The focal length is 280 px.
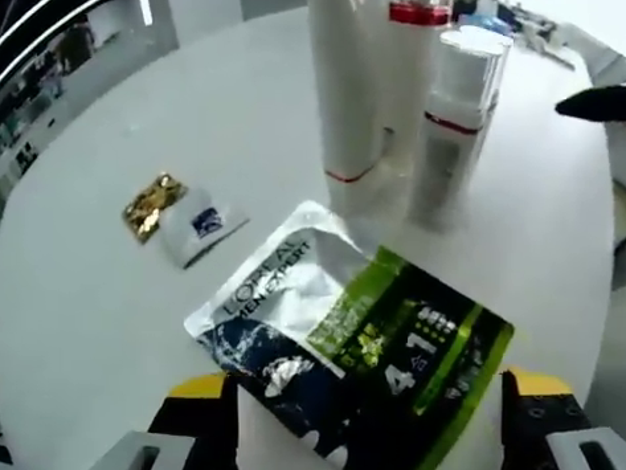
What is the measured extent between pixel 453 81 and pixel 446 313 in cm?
11.8

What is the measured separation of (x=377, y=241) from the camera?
0.563ft

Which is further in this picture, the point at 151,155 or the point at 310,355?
the point at 151,155

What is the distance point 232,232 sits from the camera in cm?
19.4

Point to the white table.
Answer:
(82,314)

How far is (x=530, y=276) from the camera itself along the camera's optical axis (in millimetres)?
141

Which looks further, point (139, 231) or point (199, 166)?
point (199, 166)

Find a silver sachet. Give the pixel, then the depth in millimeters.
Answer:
[270,290], 160 millimeters

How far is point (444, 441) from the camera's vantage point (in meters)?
0.098

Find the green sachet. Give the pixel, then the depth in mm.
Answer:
(397, 367), 123 mm

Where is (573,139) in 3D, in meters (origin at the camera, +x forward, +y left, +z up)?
(0.227, -0.323, 0.135)

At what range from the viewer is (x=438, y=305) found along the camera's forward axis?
0.455 ft

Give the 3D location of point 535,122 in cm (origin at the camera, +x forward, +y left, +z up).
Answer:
(24.7, -26.7, 15.0)

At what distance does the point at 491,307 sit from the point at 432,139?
10.1cm

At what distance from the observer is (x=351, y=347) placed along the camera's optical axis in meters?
0.133

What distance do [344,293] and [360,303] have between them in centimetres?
1.1

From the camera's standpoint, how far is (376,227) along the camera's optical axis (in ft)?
0.588

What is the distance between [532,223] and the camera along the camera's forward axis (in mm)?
165

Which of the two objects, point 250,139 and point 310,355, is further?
point 250,139
